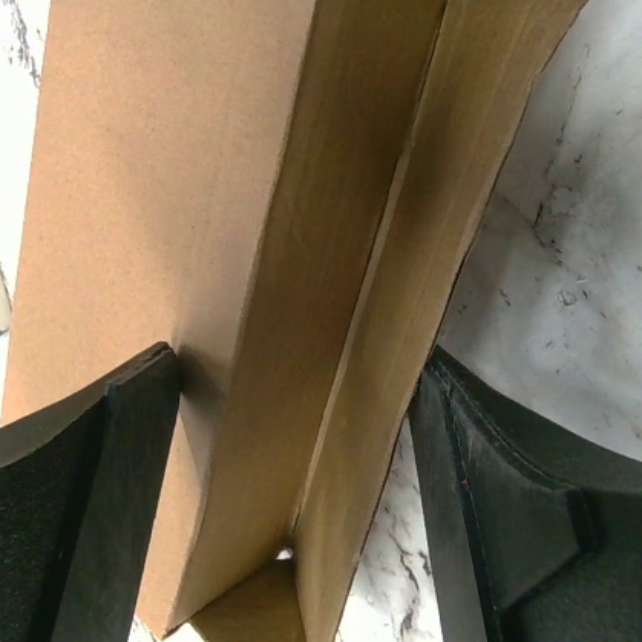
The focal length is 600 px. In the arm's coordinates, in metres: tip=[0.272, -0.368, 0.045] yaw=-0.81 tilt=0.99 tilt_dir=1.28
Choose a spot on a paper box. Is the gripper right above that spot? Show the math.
Paper box: at (181, 137)
Spot straight below the gripper: (293, 356)
Gap right in the picture ≈ -0.014 m
Gap up in the picture ≈ 0.052 m
Picture right, in the arm's axes = (cos(yaw), sin(yaw)) = (cos(-0.81), sin(-0.81)) = (0.689, -0.724)
Picture up, in the arm's axes = (-sin(yaw), cos(yaw)) = (0.724, 0.689)
Move = gap right × picture right + gap up × picture up = -0.014 × (0.689, -0.724) + 0.052 × (0.724, 0.689) = (0.028, 0.046) m
New position = tip + move = (0.272, -0.368) + (0.028, 0.046) = (0.300, -0.322) m
Distance to move = √(0.028² + 0.046²) = 0.054 m
Lined up (within 0.02 m)? 0.054 ≥ 0.02, so no
